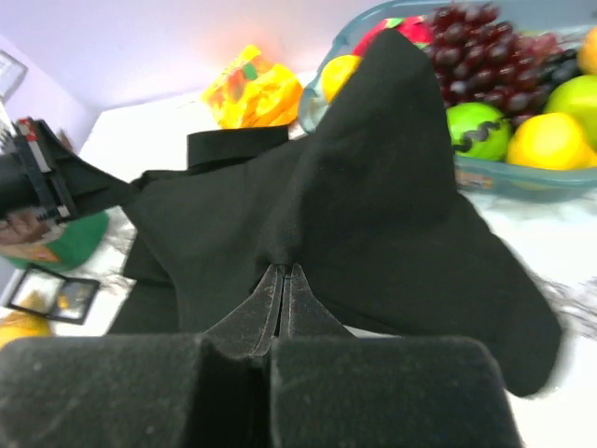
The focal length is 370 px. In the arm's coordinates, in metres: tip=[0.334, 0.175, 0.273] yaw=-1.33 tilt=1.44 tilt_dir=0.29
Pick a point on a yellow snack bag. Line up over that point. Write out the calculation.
Yellow snack bag: at (256, 93)
Going straight down, the gripper lands at: (286, 274)
Error right in the image ~ -0.130 m
Error up in the image ~ 0.385 m
Image right, in the arm's axes = (cos(yaw), sin(yaw)) = (cos(-1.33), sin(-1.33)) = (0.238, -0.971)
Image up, in the arm's axes = (-sin(yaw), cos(yaw)) = (0.971, 0.238)
Move = error right * image right + error up * image up = -0.130 * (0.238, -0.971) + 0.385 * (0.971, 0.238) = (0.343, 0.218) m
New position = tip + move = (0.334, 0.175) + (0.343, 0.218) = (0.677, 0.393) m
Length of the move = sqrt(0.343**2 + 0.218**2) = 0.406 m
Lined up already (within 0.02 m)? 0.406 >= 0.02, so no
